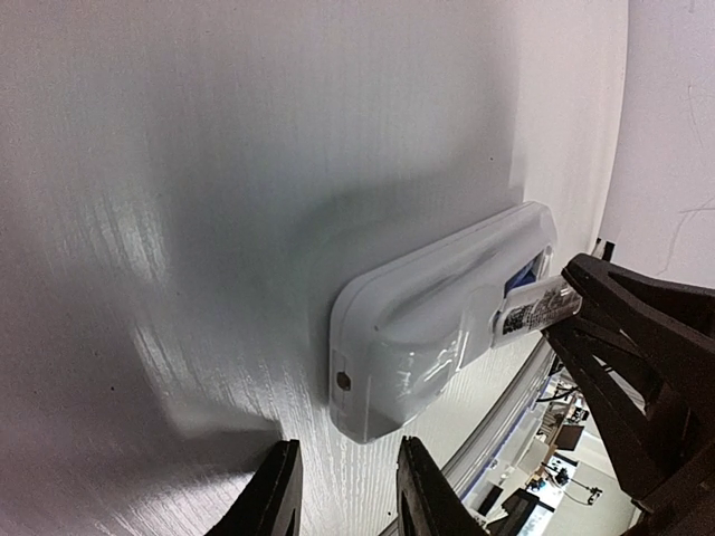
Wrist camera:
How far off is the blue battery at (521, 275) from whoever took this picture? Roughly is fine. The blue battery at (521, 275) is at a depth of 12cm.
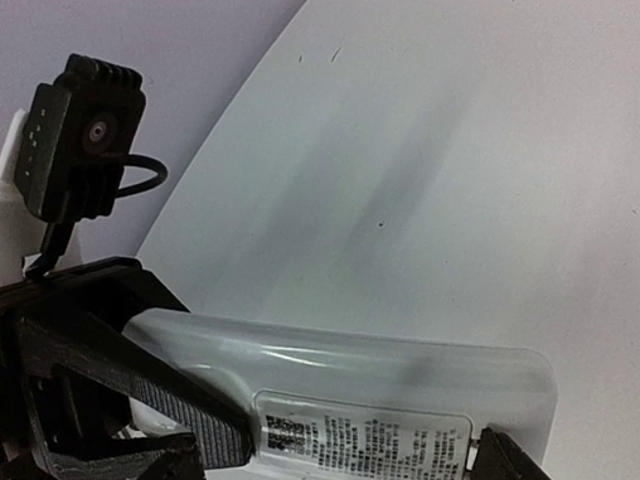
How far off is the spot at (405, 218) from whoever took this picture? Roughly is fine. The spot at (405, 218) is at a depth of 35cm.
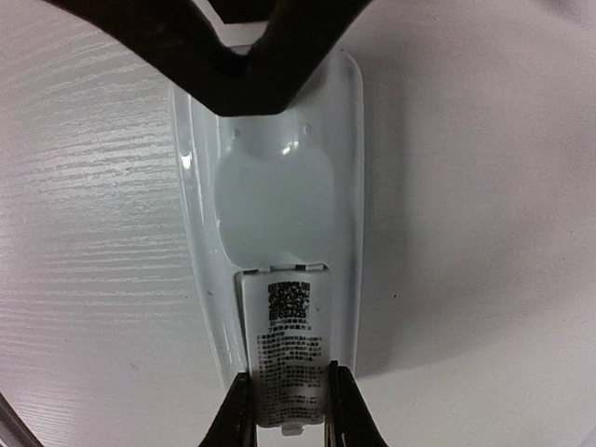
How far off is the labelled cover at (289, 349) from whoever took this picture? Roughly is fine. The labelled cover at (289, 349) is at a depth of 8cm.
